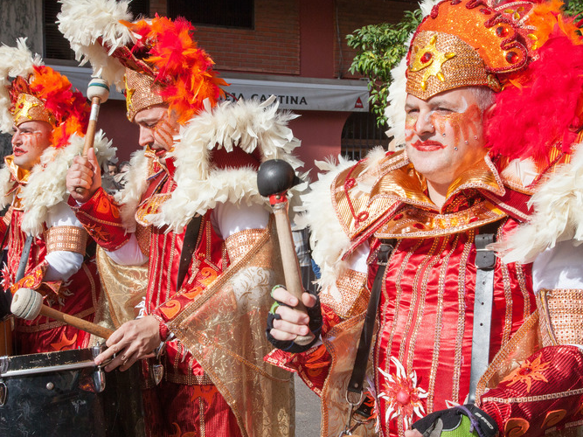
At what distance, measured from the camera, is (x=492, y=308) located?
1.86m

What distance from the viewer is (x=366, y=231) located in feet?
6.76

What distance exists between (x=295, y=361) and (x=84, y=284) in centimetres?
192

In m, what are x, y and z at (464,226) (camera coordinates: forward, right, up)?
(1.90, 0.42, -0.02)

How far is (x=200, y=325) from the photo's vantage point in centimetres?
269

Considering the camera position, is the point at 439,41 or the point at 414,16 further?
the point at 414,16

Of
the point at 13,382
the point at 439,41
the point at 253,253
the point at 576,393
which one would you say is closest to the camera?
the point at 576,393

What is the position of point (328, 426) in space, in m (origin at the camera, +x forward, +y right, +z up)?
(2.17, 0.10, -0.58)

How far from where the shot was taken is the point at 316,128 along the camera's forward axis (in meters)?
13.6

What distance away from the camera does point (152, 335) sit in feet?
8.40

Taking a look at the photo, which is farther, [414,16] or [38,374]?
[414,16]

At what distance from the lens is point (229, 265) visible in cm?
287

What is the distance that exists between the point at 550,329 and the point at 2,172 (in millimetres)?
3626

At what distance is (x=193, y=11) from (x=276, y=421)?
10753 millimetres

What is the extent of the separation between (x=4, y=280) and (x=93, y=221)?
93cm

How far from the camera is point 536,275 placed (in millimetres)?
1852

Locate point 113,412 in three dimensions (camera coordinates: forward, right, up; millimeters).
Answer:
(2444, -566, -614)

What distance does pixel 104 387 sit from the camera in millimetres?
2411

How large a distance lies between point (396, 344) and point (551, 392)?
49 cm

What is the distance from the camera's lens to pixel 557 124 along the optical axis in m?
1.87

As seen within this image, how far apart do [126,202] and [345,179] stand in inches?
58.8

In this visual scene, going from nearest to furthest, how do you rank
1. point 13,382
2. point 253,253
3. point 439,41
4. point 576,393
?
point 576,393
point 439,41
point 13,382
point 253,253

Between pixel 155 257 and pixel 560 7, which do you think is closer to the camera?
pixel 560 7
